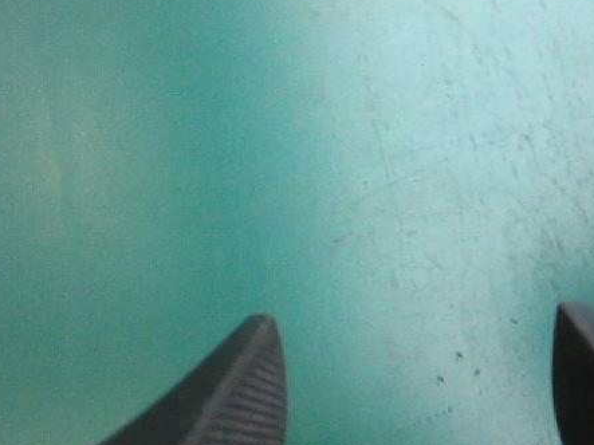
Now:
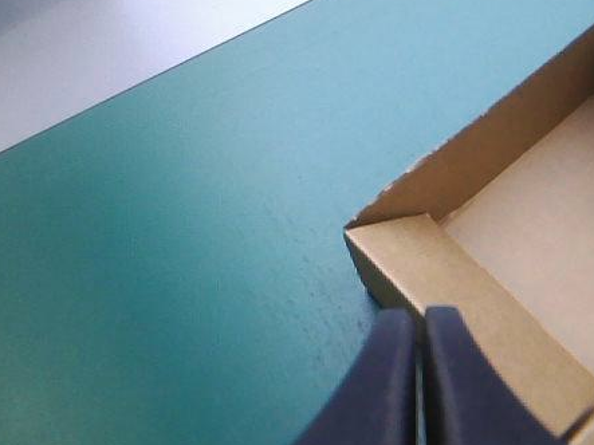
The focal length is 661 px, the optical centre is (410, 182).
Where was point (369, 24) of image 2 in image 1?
out of view
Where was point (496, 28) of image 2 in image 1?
out of view
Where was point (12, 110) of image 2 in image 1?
out of view
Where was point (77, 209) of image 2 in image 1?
out of view
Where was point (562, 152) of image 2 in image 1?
out of view
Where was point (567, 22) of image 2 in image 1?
out of view
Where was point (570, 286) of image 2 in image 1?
out of view
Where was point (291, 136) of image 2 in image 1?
out of view
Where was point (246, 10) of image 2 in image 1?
out of view
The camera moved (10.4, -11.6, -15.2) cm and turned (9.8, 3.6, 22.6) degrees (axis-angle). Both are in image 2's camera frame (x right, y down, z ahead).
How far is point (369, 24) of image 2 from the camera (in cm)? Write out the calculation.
Match in image 1: out of view, so can't triangulate
Depth by eye: about 66.7 cm
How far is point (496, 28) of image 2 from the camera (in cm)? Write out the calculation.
Match in image 1: out of view, so can't triangulate
Depth by eye: about 64.9 cm
